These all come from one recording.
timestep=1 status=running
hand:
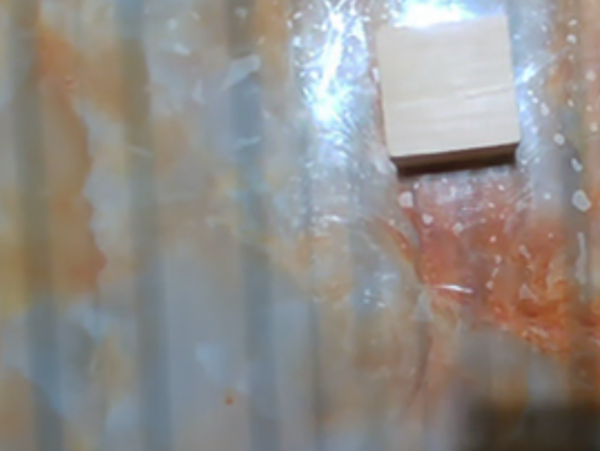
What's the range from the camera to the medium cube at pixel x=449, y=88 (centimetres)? 37.2 cm.
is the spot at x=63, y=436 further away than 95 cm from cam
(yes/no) No.
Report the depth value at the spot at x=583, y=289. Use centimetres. 41.3 cm.
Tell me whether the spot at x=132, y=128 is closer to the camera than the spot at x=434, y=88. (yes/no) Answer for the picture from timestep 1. No.
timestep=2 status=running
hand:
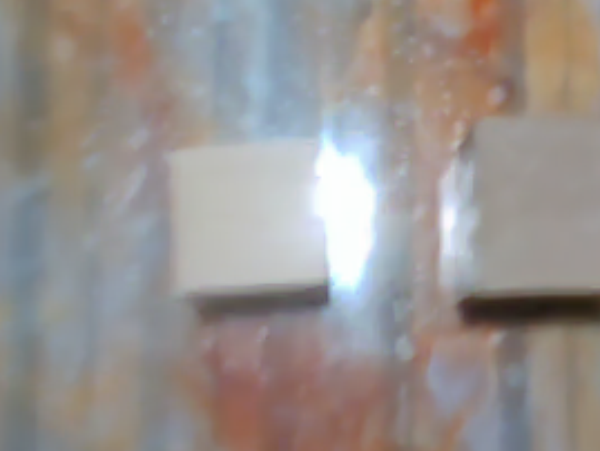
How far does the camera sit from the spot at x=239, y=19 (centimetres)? 40.4 cm.
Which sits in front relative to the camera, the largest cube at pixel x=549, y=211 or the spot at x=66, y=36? The largest cube at pixel x=549, y=211.
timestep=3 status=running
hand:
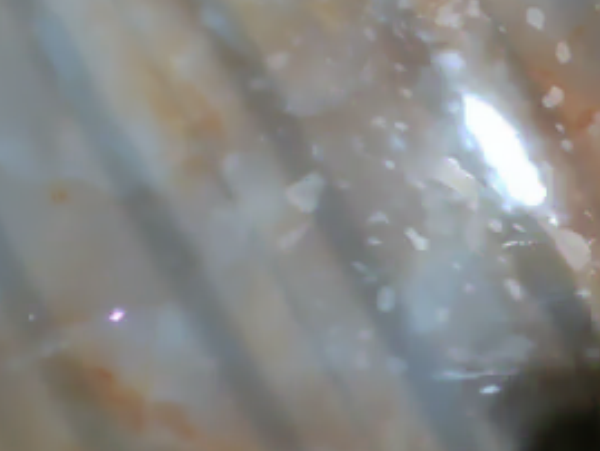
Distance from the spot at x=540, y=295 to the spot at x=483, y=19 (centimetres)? 8.0 cm.
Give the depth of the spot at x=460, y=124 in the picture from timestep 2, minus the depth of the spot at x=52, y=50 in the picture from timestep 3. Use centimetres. 8.8 cm.
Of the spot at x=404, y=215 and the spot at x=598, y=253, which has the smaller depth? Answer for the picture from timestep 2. The spot at x=598, y=253.
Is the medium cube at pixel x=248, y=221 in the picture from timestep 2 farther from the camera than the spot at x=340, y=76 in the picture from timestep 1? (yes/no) No.
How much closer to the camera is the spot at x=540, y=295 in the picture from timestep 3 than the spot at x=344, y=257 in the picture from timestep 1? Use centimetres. 15.0 cm.
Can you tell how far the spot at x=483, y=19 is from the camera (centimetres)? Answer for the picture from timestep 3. 28.3 cm.
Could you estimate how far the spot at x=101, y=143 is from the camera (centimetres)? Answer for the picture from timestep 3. 30.3 cm.
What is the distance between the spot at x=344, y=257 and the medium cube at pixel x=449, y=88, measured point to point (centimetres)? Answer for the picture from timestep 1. 9.3 cm.
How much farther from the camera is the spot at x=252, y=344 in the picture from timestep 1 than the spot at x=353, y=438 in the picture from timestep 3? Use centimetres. 14.7 cm.
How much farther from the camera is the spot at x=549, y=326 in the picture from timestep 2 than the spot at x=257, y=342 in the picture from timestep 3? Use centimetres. 8.9 cm.
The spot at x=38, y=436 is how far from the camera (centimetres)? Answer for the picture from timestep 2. 38.5 cm.
